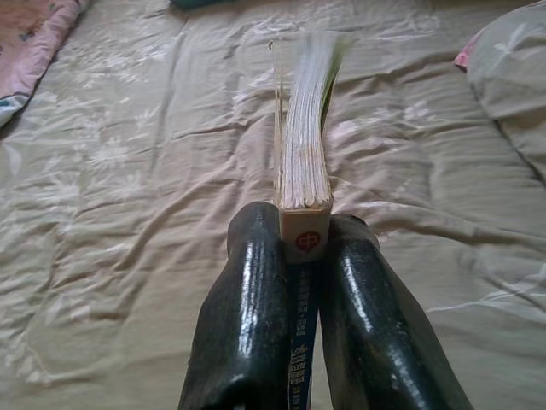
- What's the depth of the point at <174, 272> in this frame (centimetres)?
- 44.7cm, roughly.
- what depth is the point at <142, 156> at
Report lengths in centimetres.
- Estimated at 59.5cm.
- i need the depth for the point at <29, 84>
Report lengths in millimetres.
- 769mm, roughly.
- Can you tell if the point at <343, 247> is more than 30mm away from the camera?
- yes
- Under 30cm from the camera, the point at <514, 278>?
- no
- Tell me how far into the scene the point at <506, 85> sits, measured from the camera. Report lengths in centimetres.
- Maybe 44.5cm.
